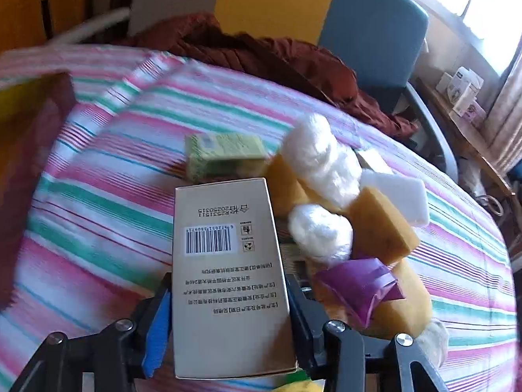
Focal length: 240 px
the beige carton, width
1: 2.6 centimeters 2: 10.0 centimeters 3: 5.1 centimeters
3
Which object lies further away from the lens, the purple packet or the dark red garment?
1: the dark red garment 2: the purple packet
1
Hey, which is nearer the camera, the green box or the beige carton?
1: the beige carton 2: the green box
1
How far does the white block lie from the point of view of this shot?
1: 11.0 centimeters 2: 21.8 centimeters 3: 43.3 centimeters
2
